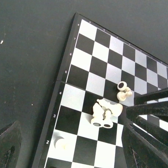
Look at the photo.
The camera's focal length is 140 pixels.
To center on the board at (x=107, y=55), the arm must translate right.
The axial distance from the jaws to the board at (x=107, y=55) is 178 mm.
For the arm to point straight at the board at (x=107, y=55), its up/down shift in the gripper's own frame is 4 mm up.
